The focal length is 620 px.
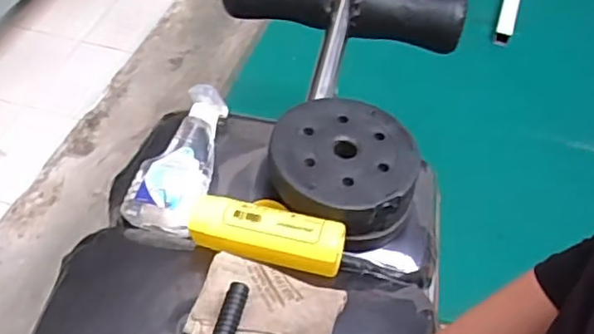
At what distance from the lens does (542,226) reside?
6.983 feet

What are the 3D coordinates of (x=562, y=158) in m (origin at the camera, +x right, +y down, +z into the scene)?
(0.901, -0.030, 2.091)

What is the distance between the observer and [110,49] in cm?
230.2

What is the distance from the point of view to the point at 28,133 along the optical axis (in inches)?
81.76

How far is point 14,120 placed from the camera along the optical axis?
2086mm

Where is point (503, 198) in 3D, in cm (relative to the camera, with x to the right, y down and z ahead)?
(70.4, 10.6, 210.8)

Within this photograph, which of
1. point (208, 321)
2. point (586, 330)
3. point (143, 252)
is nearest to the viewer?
point (586, 330)

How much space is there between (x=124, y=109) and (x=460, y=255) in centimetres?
120.5

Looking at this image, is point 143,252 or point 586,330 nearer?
point 586,330

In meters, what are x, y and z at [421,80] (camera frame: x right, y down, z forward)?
(0.406, -0.282, 2.006)

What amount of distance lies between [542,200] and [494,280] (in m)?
0.318

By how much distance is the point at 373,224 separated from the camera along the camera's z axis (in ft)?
2.464

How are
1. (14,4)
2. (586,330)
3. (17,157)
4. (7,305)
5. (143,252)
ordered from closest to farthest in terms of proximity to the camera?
(586,330) → (143,252) → (7,305) → (17,157) → (14,4)

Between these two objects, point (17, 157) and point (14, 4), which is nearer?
point (17, 157)

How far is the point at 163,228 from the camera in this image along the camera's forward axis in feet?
2.571

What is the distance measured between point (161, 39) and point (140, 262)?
1.297 meters

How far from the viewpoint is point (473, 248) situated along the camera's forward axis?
2118 mm

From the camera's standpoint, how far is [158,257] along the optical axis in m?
0.761

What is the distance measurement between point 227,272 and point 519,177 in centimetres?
163.2

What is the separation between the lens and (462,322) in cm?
48.6

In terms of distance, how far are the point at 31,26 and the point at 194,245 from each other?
1816 millimetres

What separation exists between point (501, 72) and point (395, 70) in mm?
384
